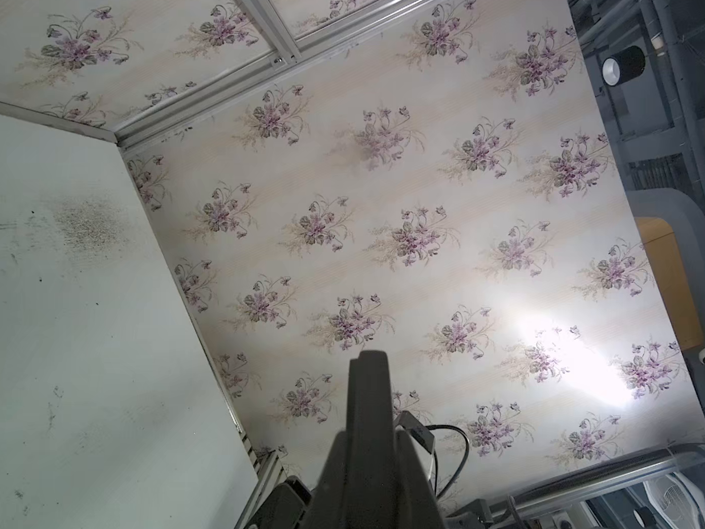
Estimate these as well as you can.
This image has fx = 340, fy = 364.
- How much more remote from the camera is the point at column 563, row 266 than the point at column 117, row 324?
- 161 mm
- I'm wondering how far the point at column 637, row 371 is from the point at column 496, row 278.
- 366 mm
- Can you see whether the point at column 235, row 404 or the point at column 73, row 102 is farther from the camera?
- the point at column 235, row 404
